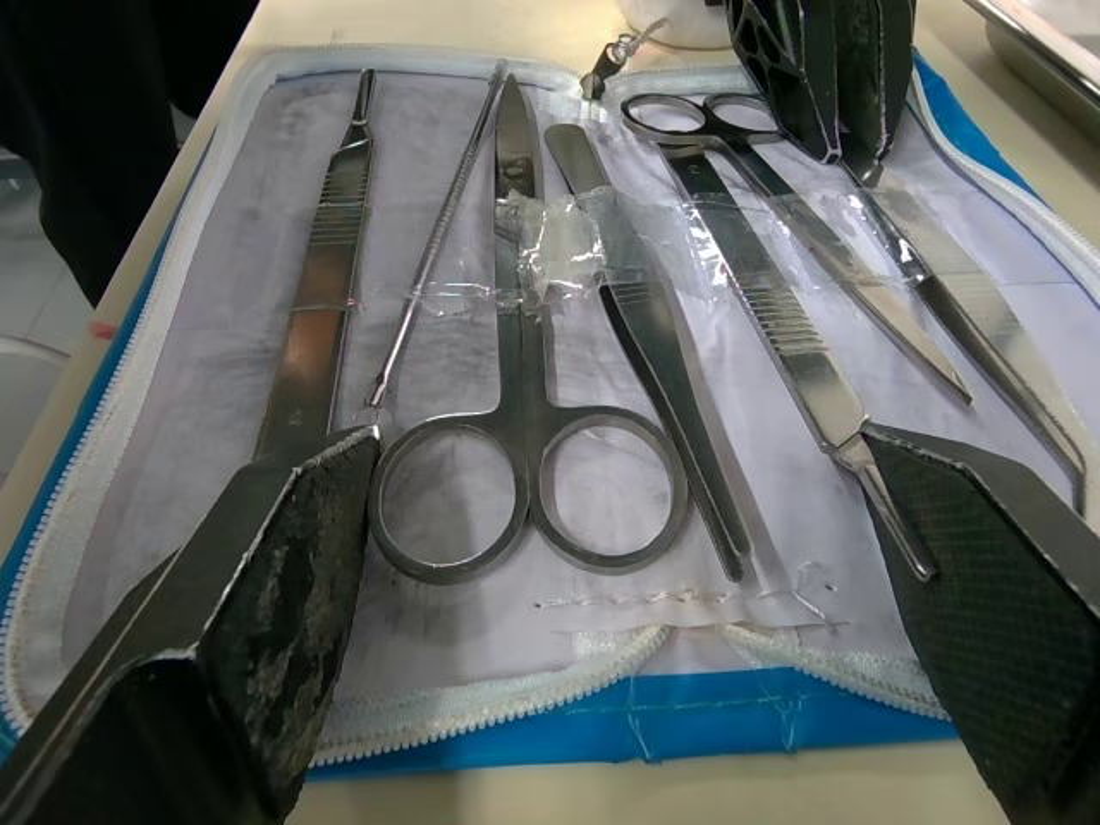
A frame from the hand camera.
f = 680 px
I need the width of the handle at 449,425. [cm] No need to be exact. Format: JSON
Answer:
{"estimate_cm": 2}
